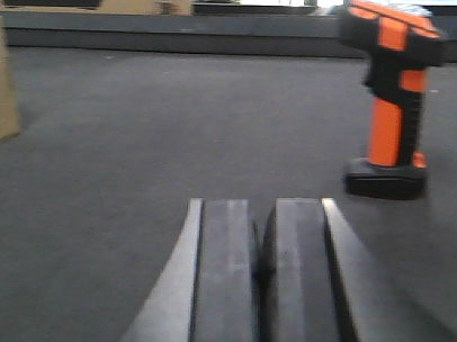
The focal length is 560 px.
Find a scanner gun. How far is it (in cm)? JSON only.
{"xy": [391, 102], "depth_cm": 47.5}
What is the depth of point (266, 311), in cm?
8.7
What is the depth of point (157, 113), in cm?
78.0
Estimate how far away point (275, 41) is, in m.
1.103
